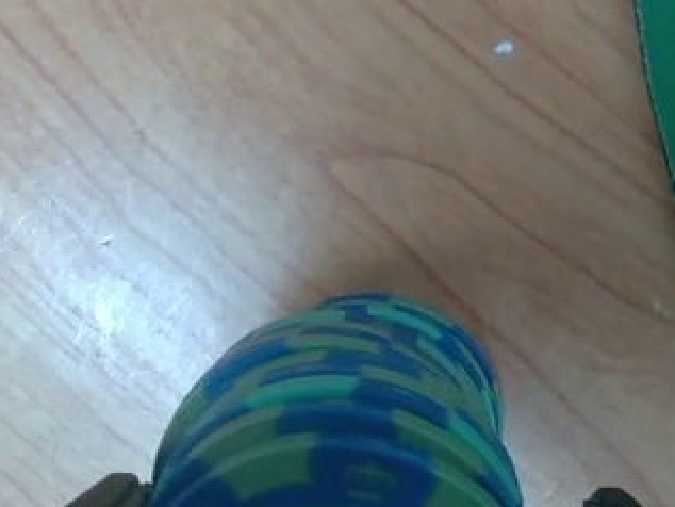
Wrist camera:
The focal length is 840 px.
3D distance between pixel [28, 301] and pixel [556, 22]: 9 cm.
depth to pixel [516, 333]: 13 cm.
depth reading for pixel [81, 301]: 13 cm.
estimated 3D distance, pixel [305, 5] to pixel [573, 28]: 4 cm.
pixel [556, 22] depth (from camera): 12 cm.
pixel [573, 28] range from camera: 12 cm.
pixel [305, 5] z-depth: 12 cm.
